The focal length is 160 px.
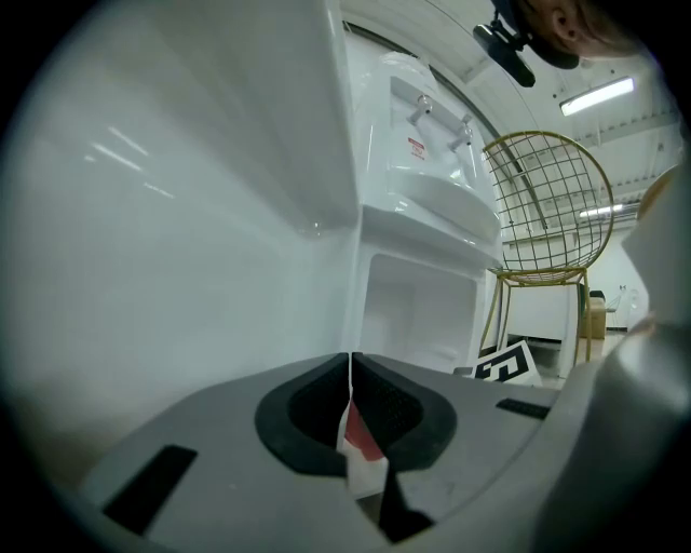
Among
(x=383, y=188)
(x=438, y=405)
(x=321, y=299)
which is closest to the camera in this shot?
(x=438, y=405)

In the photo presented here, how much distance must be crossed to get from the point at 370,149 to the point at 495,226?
0.21 meters

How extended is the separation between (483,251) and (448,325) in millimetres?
172

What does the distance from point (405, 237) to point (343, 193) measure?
0.405 ft

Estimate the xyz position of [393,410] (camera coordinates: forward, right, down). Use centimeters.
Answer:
(6.5, 2.3, 6.8)

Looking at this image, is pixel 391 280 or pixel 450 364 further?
pixel 391 280

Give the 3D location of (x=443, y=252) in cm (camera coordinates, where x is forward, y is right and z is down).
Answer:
(22.3, 14.3, -3.4)

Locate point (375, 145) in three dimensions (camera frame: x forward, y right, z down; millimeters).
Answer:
(160, 32, -152)

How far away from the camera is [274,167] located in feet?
0.21

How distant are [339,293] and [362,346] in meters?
0.27

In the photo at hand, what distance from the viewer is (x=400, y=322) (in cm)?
38.0

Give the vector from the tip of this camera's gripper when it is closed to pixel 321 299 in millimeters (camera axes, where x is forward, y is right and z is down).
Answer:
(17, -29, -34)

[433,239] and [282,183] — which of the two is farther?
[433,239]

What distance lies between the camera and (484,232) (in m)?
0.19

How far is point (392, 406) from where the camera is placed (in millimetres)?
66

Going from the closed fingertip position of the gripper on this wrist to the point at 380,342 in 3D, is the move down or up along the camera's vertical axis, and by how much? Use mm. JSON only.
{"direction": "down", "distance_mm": 107}

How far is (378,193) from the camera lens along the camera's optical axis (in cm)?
15.0

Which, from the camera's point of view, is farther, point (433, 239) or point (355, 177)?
point (433, 239)

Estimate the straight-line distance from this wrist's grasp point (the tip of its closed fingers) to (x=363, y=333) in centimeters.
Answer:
25.6

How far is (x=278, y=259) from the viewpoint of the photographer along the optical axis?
0.09m

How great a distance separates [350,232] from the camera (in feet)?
0.45

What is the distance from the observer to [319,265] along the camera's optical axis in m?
0.13

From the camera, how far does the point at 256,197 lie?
0.06m

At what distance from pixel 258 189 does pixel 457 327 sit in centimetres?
36.4

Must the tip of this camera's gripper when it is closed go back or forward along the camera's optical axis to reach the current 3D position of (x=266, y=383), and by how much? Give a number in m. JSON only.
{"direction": "back", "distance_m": 0.046}

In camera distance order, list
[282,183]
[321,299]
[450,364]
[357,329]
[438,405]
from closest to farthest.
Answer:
[438,405], [282,183], [321,299], [357,329], [450,364]

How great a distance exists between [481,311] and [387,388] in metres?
0.30
